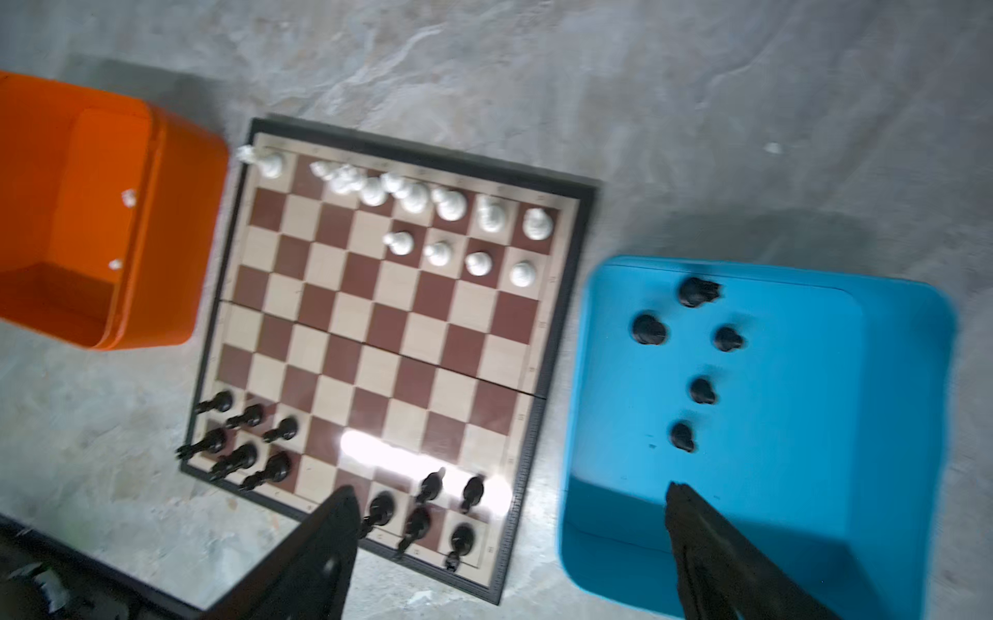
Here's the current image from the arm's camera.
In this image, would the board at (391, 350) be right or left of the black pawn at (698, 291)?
Left
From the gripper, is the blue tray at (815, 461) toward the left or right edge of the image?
Right
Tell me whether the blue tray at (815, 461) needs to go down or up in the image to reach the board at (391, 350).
Up
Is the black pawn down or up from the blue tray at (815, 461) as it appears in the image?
Up
